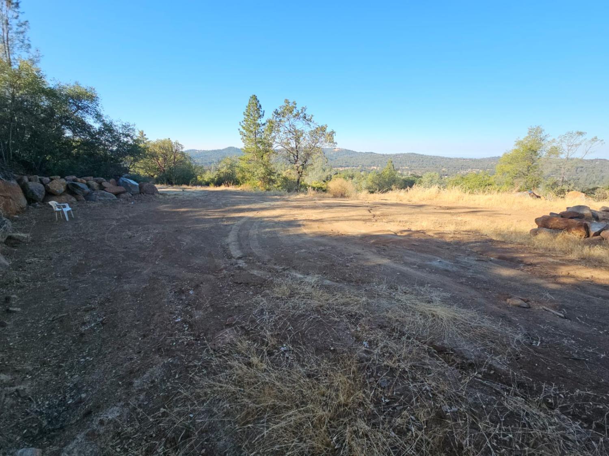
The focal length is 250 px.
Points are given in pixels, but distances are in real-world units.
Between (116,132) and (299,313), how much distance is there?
1639 centimetres

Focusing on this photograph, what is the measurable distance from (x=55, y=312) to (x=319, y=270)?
3232mm

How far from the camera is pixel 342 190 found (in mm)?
15406

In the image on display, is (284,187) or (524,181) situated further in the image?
(524,181)

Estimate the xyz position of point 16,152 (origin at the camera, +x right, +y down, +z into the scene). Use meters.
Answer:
(-11.26, -2.97, 9.92)

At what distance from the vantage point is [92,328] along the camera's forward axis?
8.45 feet

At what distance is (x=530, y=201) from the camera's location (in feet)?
35.8

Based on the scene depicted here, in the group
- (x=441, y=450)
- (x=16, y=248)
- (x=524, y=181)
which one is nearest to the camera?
(x=441, y=450)

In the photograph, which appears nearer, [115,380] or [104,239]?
[115,380]

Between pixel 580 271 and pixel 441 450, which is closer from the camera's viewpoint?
pixel 441 450

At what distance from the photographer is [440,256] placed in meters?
4.68

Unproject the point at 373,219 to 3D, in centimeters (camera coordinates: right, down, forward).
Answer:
(219, -26, 806)

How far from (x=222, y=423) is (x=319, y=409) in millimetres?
629

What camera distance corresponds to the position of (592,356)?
212 centimetres

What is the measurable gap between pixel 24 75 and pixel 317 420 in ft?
48.4

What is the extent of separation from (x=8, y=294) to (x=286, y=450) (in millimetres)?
3993

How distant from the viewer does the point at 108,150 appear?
44.6 feet

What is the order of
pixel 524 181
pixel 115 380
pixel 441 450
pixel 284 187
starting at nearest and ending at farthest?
pixel 441 450 → pixel 115 380 → pixel 284 187 → pixel 524 181

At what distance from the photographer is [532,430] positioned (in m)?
1.49

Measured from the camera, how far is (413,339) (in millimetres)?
2312

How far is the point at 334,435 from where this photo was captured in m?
1.50

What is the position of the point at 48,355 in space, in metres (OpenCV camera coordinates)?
(-2.24, 1.11, 2.22)

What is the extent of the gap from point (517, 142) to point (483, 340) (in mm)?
31452
